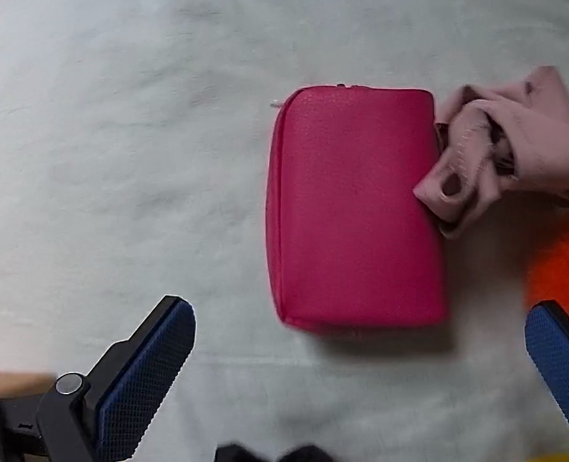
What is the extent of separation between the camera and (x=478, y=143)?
0.440ft

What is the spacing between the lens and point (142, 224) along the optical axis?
145 millimetres

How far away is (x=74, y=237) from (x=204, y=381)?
0.08 meters

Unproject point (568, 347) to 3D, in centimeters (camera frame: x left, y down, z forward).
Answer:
(-6.9, 3.2, 7.7)

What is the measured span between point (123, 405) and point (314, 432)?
80 millimetres

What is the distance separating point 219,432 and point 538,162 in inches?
6.31

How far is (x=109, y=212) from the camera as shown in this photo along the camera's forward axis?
0.483ft

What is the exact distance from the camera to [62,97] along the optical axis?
0.524 feet

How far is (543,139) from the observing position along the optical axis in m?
0.13

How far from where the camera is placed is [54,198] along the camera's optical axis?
0.495 ft

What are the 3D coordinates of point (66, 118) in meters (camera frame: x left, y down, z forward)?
(0.103, -0.048, 0.157)

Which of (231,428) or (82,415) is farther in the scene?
(231,428)

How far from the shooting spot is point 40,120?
15.9cm

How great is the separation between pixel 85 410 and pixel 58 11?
8.11 inches

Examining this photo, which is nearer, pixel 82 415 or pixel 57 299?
pixel 82 415

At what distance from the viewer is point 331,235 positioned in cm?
14.0

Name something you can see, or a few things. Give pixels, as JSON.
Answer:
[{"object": "magenta pouch", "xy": [354, 207]}, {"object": "crumpled pink cloth", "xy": [515, 146]}]
